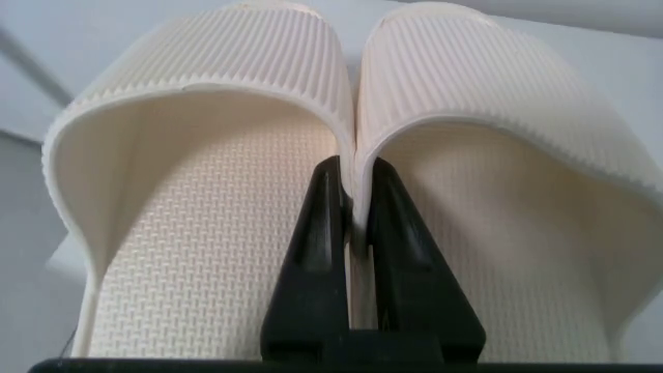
1. How far away from the viewer does the point at (59, 316) sit?
A) 101 centimeters B) 43 centimeters C) 66 centimeters D) 156 centimeters
A)
2. How far away from the viewer does the point at (31, 207) sit?
A) 121 centimeters B) 229 centimeters
A)
3. How far away from the viewer does the point at (84, 204) sit?
A) 4 centimeters B) 8 centimeters C) 38 centimeters D) 18 centimeters
D)
4. How far away from the viewer does the point at (42, 321) sit?
A) 67 centimeters B) 102 centimeters
B)
5. How far away from the viewer does the point at (96, 198) sit?
A) 27 centimeters B) 18 centimeters C) 39 centimeters D) 57 centimeters
B)
6. How far away from the viewer does the point at (54, 326) sit?
A) 100 centimeters B) 170 centimeters
A)
7. How far does the camera sit from the point at (60, 305)?
A) 63 centimeters B) 39 centimeters C) 103 centimeters
C)
